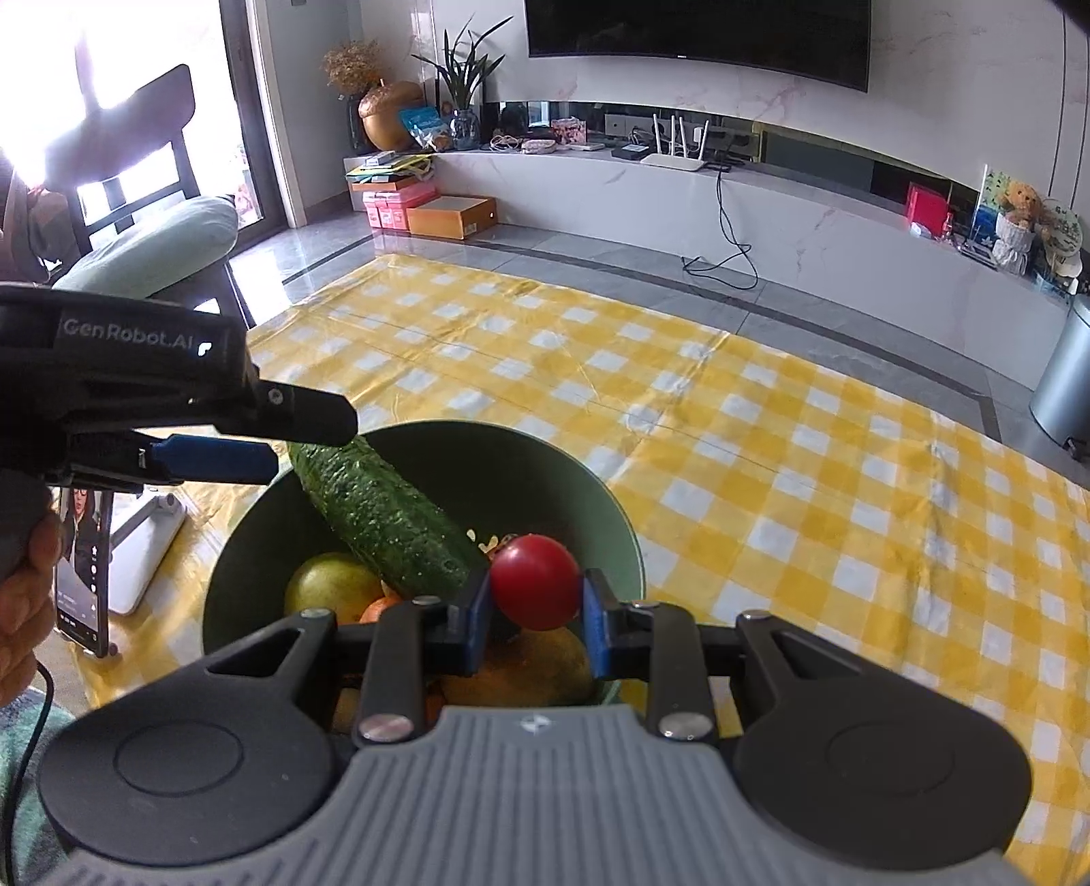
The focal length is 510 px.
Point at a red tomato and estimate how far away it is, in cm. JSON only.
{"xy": [535, 576], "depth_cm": 13.2}
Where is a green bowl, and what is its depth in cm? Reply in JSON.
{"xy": [497, 481], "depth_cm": 27.3}
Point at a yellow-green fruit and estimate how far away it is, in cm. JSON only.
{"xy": [338, 583], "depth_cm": 22.1}
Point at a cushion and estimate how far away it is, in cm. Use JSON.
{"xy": [187, 238], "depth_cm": 64.6}
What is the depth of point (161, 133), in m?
0.73
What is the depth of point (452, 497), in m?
0.28
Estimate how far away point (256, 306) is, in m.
1.62
